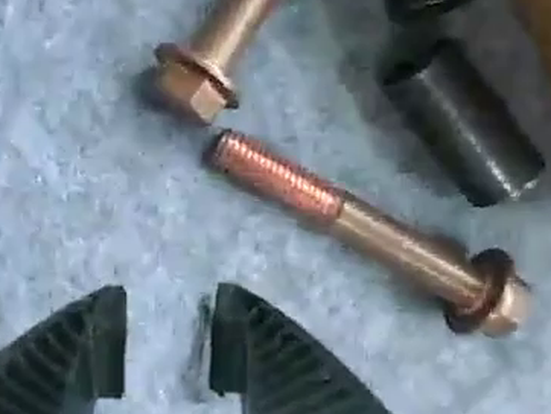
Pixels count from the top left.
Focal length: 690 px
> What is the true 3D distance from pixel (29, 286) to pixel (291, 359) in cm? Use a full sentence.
In the real scene, pixel (29, 286) and pixel (291, 359) are separated by 6.4 cm, point to point.
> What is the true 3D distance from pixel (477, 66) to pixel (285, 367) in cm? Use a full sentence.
In the real scene, pixel (477, 66) and pixel (285, 367) are separated by 9.8 cm, point to point.
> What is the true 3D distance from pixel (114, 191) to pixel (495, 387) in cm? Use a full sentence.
In the real scene, pixel (114, 191) and pixel (495, 387) are separated by 10.5 cm, point to point.
